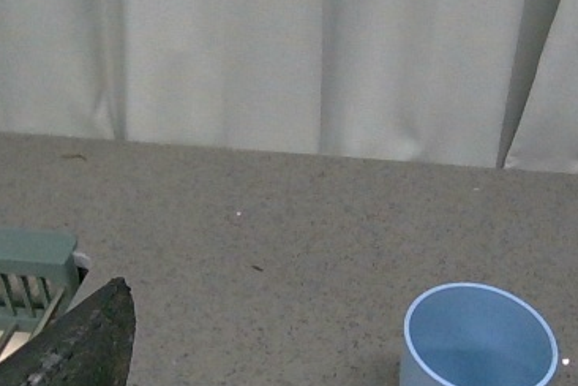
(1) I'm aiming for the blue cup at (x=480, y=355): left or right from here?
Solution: Right
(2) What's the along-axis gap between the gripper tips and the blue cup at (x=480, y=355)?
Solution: 19.2 centimeters
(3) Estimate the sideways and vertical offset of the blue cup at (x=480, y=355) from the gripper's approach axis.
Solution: 7.6 centimeters right / 20.3 centimeters down
